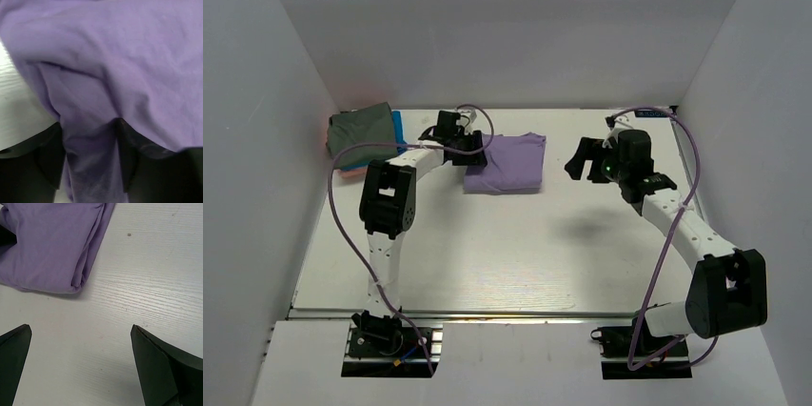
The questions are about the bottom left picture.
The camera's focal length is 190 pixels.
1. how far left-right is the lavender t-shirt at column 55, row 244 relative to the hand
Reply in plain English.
I need to move sideways to line up with the lavender t-shirt at column 55, row 244, and the move is 5.4 centimetres to the left.
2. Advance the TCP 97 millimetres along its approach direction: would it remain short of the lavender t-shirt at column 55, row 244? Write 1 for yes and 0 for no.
1
